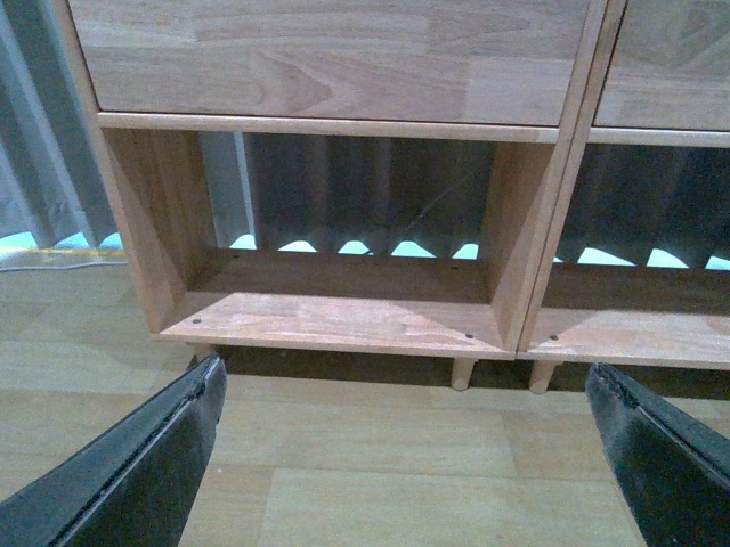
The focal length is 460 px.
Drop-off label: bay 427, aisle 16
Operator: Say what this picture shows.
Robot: It shows a gripper's view of an empty wooden shelving unit standing on a pale wood floor in front of a curtain.
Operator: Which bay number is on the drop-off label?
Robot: The label gives bay 427.
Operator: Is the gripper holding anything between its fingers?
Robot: No, there is nothing between the gripper's fingers.
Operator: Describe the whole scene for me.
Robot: A wooden shelving unit on short legs stands on a pale wood floor, with its open lower compartments empty. Behind it hangs a dark curtain with light showing through gaps along its bottom edge. Two dark gripper fingers reach in from the lower left and lower right corners.
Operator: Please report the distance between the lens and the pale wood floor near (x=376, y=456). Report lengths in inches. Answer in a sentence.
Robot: Measured from the camera, the pale wood floor near (x=376, y=456) is 27.2 inches away.
